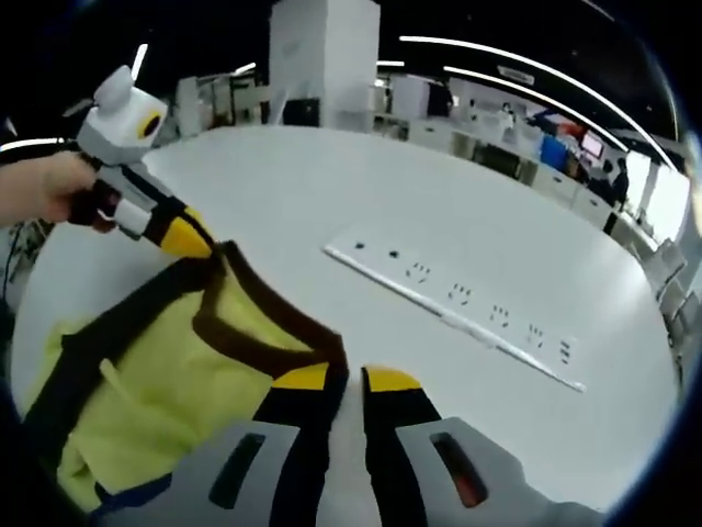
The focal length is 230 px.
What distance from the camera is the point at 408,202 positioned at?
0.32 m

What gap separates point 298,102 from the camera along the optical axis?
2041mm

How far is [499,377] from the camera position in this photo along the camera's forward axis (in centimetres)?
12.5

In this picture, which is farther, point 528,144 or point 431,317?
point 528,144

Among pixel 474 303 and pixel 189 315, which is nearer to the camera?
pixel 189 315

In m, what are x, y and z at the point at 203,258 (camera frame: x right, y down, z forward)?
(-0.126, -0.005, 0.178)

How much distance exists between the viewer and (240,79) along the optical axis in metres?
4.61

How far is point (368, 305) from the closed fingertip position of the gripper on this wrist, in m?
0.05

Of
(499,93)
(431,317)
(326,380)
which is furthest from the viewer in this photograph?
(499,93)

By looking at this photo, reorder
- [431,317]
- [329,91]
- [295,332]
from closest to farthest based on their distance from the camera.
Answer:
[295,332], [431,317], [329,91]

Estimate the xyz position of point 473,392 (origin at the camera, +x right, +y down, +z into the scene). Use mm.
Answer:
(83, 84, 120)

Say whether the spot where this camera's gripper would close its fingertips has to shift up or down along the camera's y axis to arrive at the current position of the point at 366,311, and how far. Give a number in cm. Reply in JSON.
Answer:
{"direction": "up", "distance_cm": 2.0}

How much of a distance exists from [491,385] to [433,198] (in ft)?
0.96

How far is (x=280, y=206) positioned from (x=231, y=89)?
740.8 cm

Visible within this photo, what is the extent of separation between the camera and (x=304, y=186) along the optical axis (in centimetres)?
35.4

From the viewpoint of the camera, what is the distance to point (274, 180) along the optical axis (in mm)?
374

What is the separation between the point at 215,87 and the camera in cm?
443.0

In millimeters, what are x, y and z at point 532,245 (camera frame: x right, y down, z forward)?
(269, -28, 259)

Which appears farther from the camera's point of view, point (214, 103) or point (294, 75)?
point (214, 103)

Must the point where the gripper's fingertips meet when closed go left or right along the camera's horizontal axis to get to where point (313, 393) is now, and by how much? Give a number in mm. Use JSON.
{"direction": "left", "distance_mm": 26}

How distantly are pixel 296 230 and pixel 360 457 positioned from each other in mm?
223

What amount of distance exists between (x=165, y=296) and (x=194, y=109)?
7.40 m

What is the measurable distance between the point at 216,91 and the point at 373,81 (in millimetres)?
5298

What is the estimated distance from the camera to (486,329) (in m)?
0.16

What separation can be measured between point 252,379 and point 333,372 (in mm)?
50

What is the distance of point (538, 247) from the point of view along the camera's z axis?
25.5 cm

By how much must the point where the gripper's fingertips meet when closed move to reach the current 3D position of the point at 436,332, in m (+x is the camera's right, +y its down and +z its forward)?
(0.054, -0.006, 0.030)
